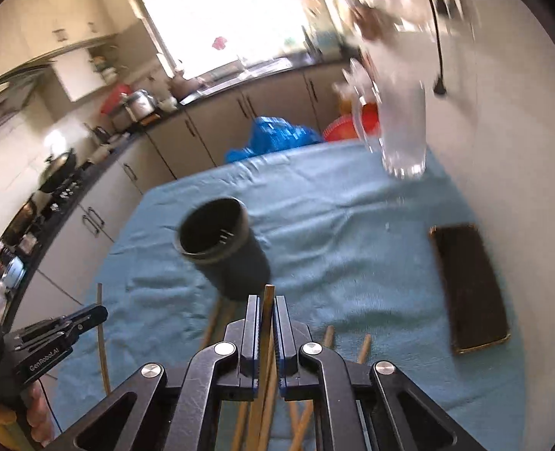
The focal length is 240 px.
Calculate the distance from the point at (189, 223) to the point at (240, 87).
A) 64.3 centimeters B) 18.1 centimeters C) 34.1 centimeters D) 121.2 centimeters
D
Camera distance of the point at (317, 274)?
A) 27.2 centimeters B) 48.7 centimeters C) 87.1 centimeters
A
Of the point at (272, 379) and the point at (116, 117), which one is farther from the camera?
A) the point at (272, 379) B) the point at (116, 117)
B
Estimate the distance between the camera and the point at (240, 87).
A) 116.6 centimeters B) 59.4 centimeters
A
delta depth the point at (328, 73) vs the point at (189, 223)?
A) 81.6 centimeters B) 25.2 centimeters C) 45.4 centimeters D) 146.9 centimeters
A
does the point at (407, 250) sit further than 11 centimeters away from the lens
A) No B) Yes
B
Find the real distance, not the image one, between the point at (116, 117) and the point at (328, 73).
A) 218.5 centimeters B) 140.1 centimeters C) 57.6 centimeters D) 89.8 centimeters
B
